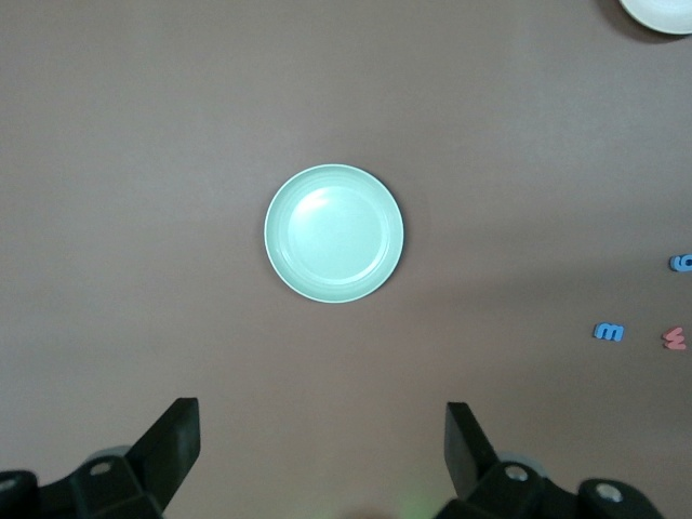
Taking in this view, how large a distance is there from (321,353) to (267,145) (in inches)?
12.76

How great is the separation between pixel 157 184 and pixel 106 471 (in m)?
0.593

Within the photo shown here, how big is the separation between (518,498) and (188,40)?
26.47 inches

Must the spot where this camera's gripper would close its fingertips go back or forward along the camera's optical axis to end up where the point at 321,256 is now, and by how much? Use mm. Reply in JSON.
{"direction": "forward", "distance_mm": 461}

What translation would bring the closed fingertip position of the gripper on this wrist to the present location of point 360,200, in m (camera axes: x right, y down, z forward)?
(0.027, -0.155, 0.445)

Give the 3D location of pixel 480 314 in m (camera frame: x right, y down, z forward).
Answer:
(0.199, 0.076, 0.636)

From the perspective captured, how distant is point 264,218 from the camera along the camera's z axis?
62.6 cm

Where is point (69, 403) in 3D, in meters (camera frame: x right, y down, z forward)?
(-0.465, 0.232, 0.690)

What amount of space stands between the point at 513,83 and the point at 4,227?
2.589ft

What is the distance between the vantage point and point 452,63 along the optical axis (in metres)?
0.579

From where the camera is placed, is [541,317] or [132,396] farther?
[132,396]

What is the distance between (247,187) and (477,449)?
22.07 inches

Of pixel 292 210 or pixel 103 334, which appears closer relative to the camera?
pixel 292 210

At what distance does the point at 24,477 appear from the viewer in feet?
0.328

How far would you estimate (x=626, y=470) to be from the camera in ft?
2.192

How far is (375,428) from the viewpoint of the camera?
2.212 ft

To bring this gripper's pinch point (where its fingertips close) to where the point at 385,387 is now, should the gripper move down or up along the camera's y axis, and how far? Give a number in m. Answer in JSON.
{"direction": "down", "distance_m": 0.133}

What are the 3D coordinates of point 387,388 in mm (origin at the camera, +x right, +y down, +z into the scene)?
(60, 197, 662)

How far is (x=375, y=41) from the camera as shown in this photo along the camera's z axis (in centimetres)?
57.8

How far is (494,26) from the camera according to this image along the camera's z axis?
1.867 ft

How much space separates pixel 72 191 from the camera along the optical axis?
63.0 centimetres

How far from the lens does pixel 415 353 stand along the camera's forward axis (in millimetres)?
650

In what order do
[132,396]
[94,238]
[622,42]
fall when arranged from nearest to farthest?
[622,42], [94,238], [132,396]

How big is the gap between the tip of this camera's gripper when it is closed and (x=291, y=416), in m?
0.551

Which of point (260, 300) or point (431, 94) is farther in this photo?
point (260, 300)

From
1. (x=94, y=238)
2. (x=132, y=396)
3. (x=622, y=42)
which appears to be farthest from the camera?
(x=132, y=396)

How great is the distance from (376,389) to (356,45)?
0.511 meters
